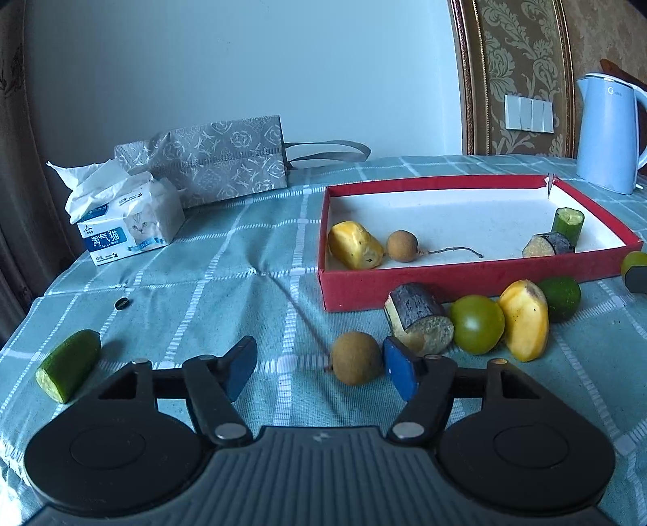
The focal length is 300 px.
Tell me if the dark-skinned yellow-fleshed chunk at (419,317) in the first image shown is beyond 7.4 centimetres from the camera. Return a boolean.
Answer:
True
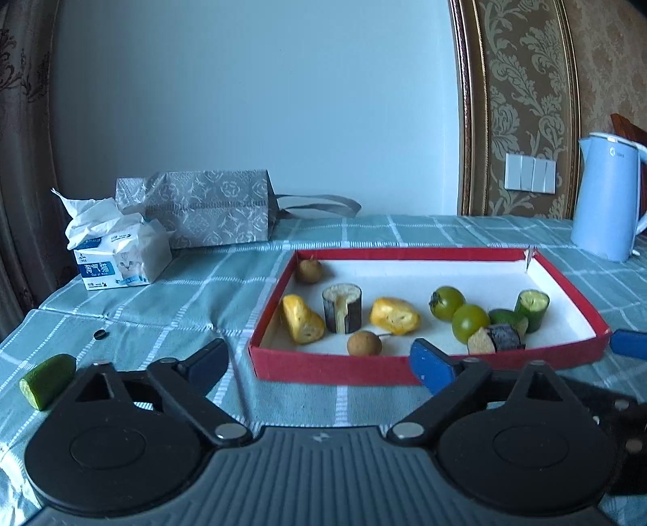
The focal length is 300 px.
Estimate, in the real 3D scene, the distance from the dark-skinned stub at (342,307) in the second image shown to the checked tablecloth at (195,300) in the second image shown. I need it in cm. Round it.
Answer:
About 19 centimetres.
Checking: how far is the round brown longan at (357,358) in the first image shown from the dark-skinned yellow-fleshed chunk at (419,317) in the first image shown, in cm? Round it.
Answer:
Approximately 4 centimetres.
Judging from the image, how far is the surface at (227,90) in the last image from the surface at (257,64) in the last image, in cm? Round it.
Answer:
About 10 centimetres, straight-line.
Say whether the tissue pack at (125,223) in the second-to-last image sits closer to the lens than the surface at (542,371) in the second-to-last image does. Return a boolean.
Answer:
False
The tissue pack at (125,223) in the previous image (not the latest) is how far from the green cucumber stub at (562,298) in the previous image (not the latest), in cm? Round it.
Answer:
Looks like 44 centimetres.
